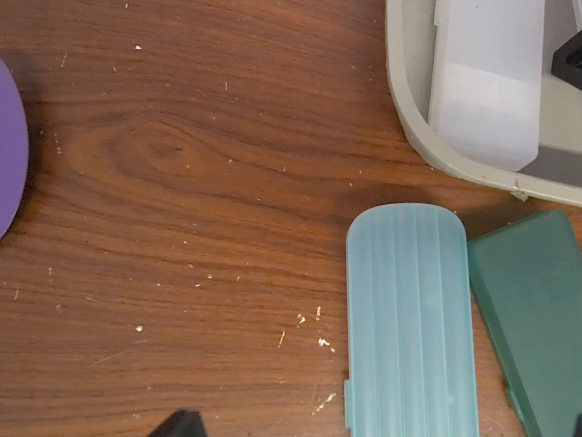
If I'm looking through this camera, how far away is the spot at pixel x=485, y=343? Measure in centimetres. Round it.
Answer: 24
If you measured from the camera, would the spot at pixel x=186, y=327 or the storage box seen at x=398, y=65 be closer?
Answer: storage box seen at x=398, y=65
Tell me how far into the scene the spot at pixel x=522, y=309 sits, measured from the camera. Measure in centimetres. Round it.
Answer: 21
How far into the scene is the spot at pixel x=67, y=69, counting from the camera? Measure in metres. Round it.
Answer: 0.27
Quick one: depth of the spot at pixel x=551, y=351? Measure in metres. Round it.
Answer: 0.21
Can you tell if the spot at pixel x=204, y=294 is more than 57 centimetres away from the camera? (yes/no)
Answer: no
